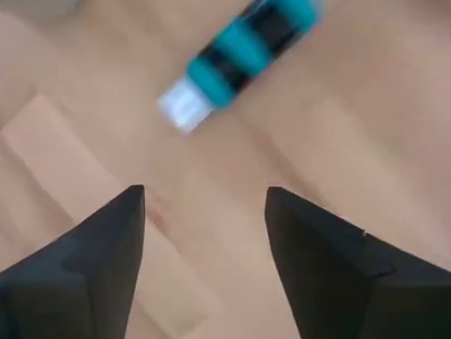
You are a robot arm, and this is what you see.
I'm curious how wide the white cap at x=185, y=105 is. 2.6 cm
